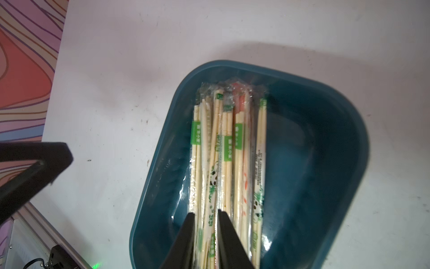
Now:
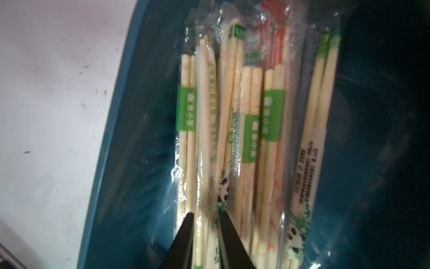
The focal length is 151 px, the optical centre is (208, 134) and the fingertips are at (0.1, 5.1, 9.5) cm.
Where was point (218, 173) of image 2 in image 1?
[210, 168]
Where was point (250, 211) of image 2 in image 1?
[230, 191]
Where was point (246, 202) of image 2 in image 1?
[227, 185]
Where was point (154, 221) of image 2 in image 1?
[173, 205]
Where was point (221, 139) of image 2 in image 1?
[212, 149]
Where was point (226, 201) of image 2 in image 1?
[215, 185]
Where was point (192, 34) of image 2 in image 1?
[199, 97]
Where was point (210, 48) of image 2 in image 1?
[207, 103]
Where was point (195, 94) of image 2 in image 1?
[200, 125]
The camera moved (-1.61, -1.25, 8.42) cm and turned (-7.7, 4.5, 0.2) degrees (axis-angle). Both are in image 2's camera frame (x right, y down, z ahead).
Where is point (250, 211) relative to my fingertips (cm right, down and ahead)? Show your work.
Same point in image 1: (230, 191)
Lens distortion: small
Without the rotation = (230, 191) rotated by (7.7, -4.5, -0.2) degrees = (218, 168)
Parallax in y = 168 - 211 = -43 px
Pixels from centre = 168 - 134 = 34 px
Depth = (focal length × move down - pixels from centre × move ahead) / parallax = (151 × (-1.25) - 34 × 8.42) / (-43) = (-188.75 - 286.28) / (-43) = -475.03 / (-43) = 11.0 cm
Right of the camera ≈ 3.1 cm
Down from the camera ≈ 5.3 cm
Offset = (right, down, depth) - fingertips = (3.1, 5.3, 11.0) - (0.1, 5.1, 9.5) = (3.0, 0.2, 1.5) cm
Between the fingers? maybe
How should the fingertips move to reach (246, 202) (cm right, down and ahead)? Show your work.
Same point in image 1: (227, 185)
Lens distortion: small
Without the rotation = (227, 185) rotated by (7.7, -4.5, -0.2) degrees = (215, 163)
Parallax in y = 163 - 202 = -39 px
Pixels from centre = 163 - 134 = 29 px
Depth = (focal length × move down - pixels from centre × move ahead) / parallax = (151 × (-1.25) - 29 × 8.42) / (-39) = (-188.75 - 244.18) / (-39) = -432.93 / (-39) = 11.1 cm
Right of the camera ≈ 2.8 cm
Down from the camera ≈ 4.7 cm
Offset = (right, down, depth) - fingertips = (2.8, 4.7, 11.1) - (0.1, 5.1, 9.5) = (2.7, -0.4, 1.6) cm
Between the fingers? no
